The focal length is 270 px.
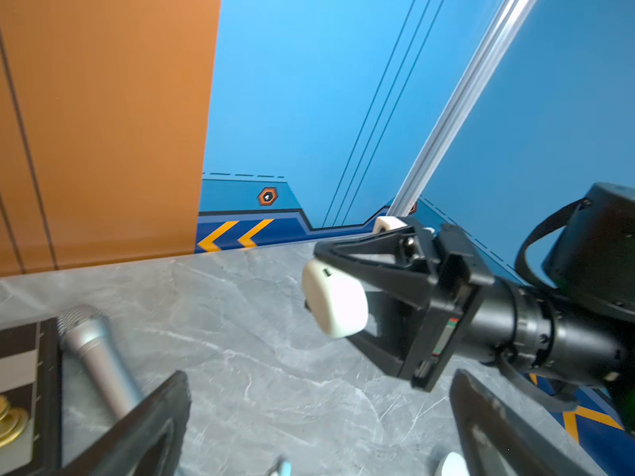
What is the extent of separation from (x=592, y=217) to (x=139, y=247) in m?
0.579

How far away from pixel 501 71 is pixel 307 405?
0.773 metres

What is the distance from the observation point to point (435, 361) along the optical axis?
0.175m

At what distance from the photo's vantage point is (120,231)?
44.5 centimetres

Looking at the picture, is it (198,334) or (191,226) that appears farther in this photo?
(191,226)

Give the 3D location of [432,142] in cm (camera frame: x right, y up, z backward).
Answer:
(31.8, 24.7, -73.0)

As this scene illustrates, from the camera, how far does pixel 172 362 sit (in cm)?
37.0

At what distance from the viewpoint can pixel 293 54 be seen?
0.418 metres

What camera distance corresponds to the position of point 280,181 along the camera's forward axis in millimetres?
558

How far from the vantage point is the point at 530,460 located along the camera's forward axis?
63 millimetres

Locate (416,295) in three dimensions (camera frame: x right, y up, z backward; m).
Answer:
(0.059, -0.032, -0.158)

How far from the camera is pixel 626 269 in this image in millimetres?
137

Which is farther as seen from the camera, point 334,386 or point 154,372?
point 334,386

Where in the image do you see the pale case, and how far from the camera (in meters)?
(336,308), 0.169 meters

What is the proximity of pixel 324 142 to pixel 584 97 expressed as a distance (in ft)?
1.685

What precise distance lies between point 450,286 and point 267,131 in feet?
1.351

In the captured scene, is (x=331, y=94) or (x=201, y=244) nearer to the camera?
(x=331, y=94)

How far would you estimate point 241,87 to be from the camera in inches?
16.07
